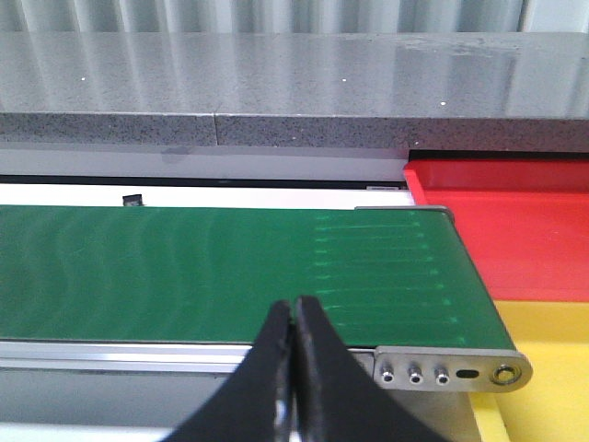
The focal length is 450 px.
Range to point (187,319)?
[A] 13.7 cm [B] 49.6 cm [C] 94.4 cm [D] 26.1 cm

D

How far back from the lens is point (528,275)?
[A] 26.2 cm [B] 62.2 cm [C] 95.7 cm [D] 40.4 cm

D

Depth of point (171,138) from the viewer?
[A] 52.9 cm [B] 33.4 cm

A

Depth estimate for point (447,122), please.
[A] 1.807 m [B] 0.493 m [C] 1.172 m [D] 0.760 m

B

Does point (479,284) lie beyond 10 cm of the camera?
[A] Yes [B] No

A

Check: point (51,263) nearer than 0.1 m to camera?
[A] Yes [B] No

B

